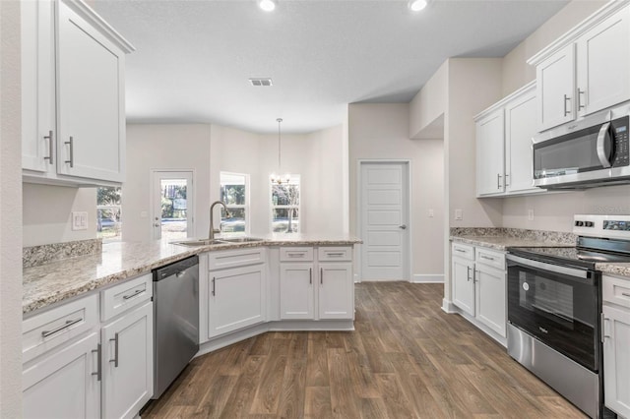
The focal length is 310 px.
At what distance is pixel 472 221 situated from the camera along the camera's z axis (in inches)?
142

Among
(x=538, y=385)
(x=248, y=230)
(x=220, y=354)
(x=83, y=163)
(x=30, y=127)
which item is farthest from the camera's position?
(x=248, y=230)

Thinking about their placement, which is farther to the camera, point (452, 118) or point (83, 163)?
point (452, 118)

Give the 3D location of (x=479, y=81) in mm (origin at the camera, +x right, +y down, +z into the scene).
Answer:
(1963, -1529, 3652)

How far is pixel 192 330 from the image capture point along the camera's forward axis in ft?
7.70

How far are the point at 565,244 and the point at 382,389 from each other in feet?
6.63

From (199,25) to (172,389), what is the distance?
10.3ft

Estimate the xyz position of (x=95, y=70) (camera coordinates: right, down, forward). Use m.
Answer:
(-1.22, -0.78, 1.71)

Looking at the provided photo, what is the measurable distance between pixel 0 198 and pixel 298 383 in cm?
203

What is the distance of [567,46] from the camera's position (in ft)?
7.25

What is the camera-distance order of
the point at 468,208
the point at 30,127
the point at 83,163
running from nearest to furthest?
the point at 30,127 → the point at 83,163 → the point at 468,208

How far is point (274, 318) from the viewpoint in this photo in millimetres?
3047

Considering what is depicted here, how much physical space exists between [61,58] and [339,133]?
5.33m

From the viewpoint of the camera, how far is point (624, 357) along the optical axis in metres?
1.58

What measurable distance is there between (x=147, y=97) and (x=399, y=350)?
502 cm

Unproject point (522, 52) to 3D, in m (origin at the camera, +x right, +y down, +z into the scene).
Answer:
(2.23, -1.69, 3.30)

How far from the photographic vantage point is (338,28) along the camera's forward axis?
120 inches

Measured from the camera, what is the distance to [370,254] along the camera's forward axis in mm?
5234

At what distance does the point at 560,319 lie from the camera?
6.44 ft

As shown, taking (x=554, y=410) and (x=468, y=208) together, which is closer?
(x=554, y=410)

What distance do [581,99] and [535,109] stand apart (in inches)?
21.3

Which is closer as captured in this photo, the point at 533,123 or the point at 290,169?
the point at 533,123

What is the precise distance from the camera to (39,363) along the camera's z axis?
1076 mm
